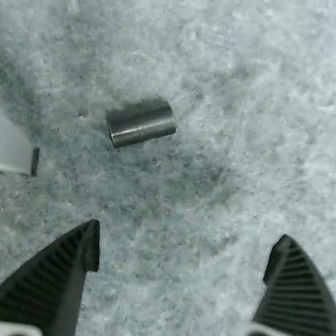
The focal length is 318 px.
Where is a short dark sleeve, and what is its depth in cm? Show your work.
Position in the image: (140, 122)
Opposite edges: (108, 130), (173, 114)
Size in the image = sqrt((173 - 108)^2 + (130 - 114)^2) = 67 px
Physical size: about 3.4 cm
Distance from the camera = focal length * physical size / size in the image = 318 * 3.4 / 67 = 16.1 cm
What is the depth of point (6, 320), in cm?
7.8
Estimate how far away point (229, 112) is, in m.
0.174
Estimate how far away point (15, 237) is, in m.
0.160
